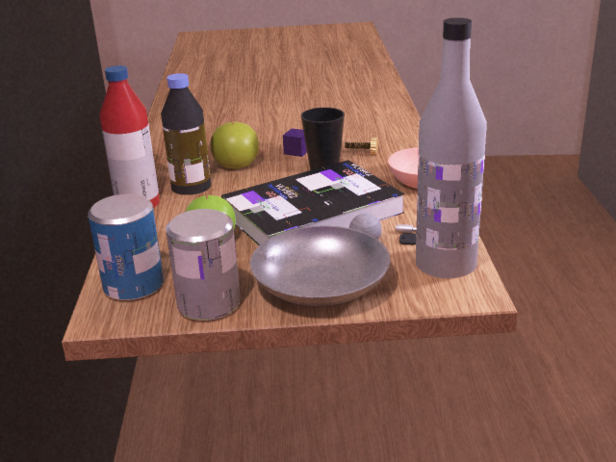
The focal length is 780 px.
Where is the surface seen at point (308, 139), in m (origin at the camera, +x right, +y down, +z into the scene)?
(0.001, -0.142, 1.210)

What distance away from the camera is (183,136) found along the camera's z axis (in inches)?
44.96

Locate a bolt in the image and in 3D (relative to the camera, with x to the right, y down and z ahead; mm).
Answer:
[364, 145], at (92, -140, 1285)

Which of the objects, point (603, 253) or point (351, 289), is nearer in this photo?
point (351, 289)

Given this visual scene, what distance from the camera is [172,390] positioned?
220.6cm

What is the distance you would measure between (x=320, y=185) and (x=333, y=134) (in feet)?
0.359

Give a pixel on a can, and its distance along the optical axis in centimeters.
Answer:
(126, 246), 89.8 centimeters

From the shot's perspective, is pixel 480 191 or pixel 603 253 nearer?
pixel 480 191

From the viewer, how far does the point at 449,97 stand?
859mm

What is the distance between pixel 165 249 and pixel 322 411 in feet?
3.860

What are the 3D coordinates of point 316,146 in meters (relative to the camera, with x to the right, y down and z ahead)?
(0.013, -0.130, 1.208)

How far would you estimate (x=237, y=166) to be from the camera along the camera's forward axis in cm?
124.5

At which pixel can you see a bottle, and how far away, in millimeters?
(127, 139), 1089 millimeters

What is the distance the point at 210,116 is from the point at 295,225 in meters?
0.533

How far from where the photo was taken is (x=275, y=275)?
95.6 centimetres

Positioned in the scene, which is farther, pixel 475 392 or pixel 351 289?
pixel 475 392

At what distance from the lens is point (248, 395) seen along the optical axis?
7.130 ft

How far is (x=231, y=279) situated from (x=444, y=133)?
0.942ft

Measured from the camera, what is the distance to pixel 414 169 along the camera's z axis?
3.984 ft

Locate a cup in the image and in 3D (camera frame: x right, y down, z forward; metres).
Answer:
[322, 136], at (0.023, -0.144, 1.195)

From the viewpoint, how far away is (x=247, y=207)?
42.34 inches
